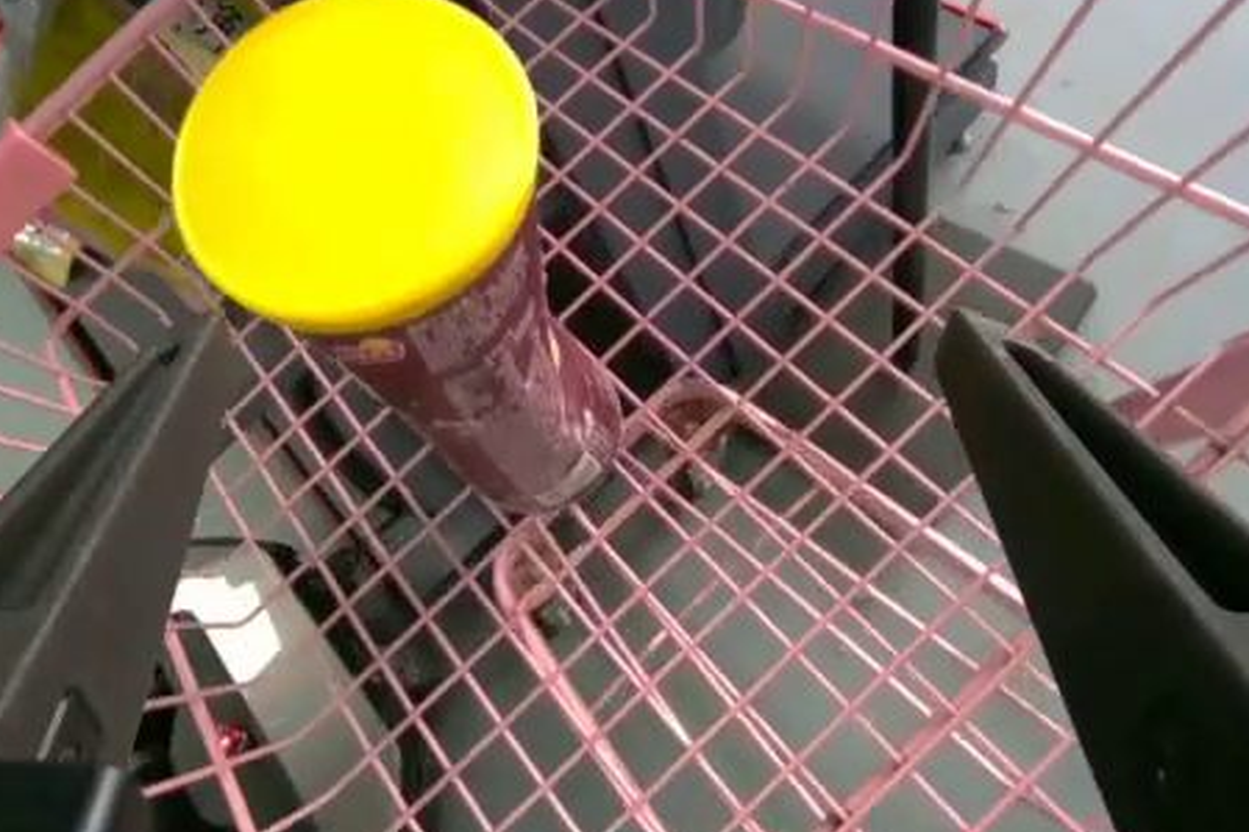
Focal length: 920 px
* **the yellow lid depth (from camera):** 17 cm
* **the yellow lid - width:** 7 cm
